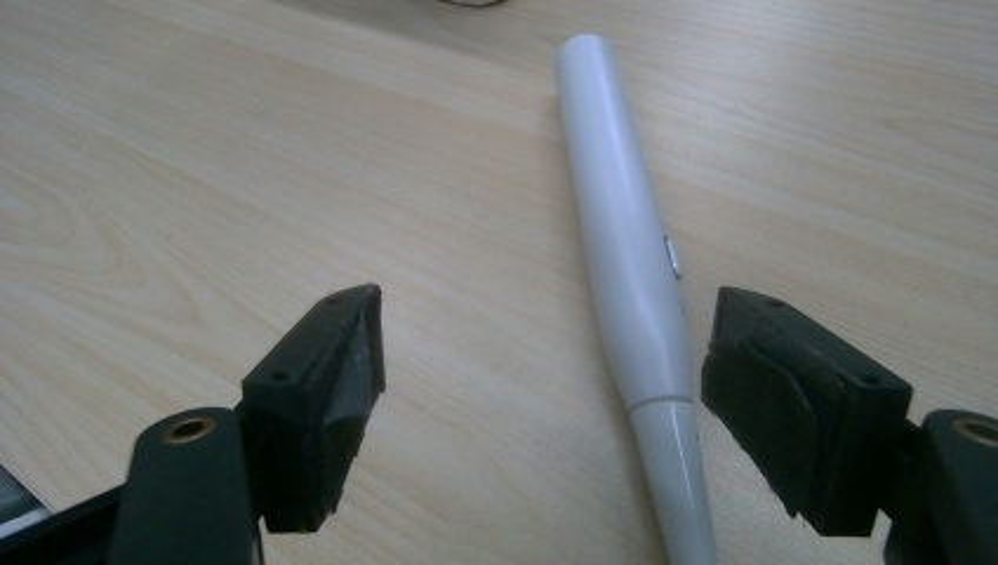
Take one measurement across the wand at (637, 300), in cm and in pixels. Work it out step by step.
Actual size ≈ 2.6 cm
Edge pixels: (594, 308), (682, 293)
Size in the image = √((682 − 594)² + (308 − 293)²) = 89 px
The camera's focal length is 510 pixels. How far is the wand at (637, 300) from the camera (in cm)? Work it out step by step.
Distance = focal length × actual size ÷ size in the image = 510 × 2.6 ÷ 89 = 14.9 cm
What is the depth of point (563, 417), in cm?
14.5
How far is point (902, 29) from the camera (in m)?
0.23
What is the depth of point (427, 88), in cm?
23.4
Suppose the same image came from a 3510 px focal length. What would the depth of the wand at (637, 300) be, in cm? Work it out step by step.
Distance = focal length × actual size ÷ size in the image = 3510 × 2.6 ÷ 89 = 102.5 cm
